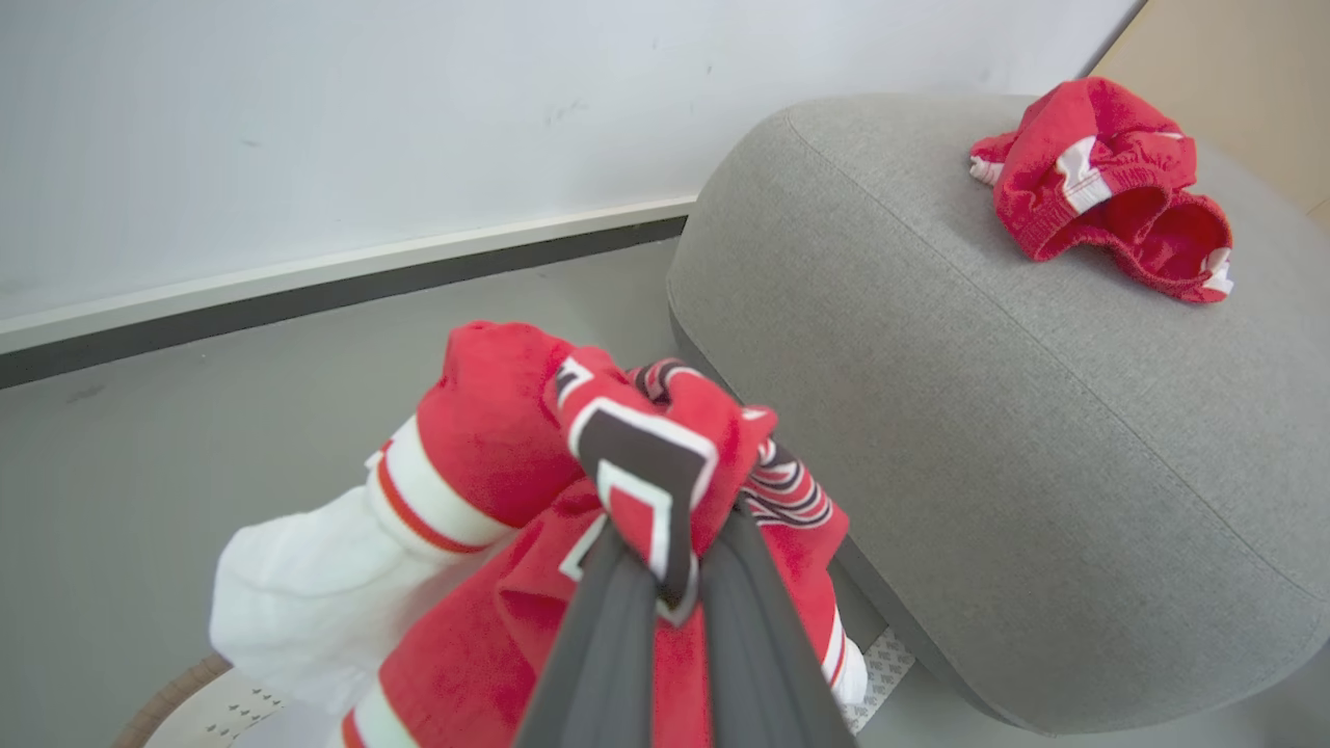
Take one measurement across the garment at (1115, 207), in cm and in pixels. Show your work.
Physical size ≈ 16.9 cm
Endpoints: (1041, 99), (1178, 298)
Size in pixels = √((1178 - 1041)² + (298 - 99)²) = 242 px
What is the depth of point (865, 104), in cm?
43.6
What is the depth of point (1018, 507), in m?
0.336
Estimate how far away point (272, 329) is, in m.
0.533
